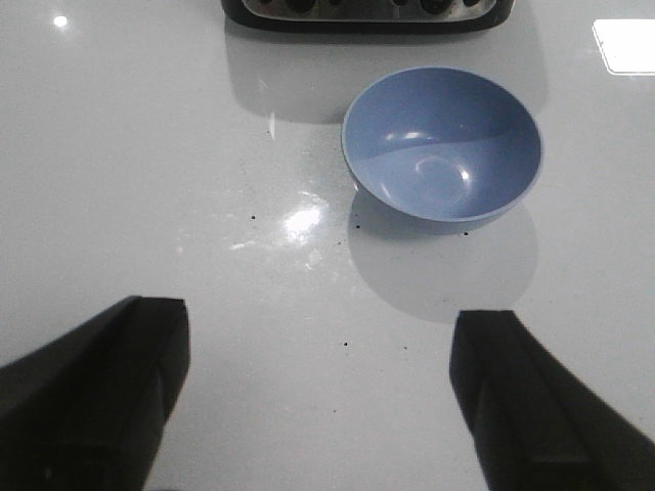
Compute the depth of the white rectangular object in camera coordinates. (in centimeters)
46.3
